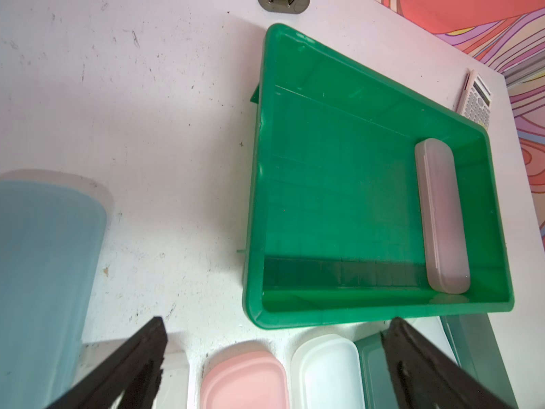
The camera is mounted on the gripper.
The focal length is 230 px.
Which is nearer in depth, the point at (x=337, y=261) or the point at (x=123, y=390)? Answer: The point at (x=123, y=390)
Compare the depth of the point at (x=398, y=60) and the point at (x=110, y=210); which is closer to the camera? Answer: The point at (x=110, y=210)
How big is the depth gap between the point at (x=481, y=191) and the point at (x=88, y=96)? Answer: Around 5.7 inches
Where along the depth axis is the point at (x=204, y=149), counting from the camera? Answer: Around 8.9 inches
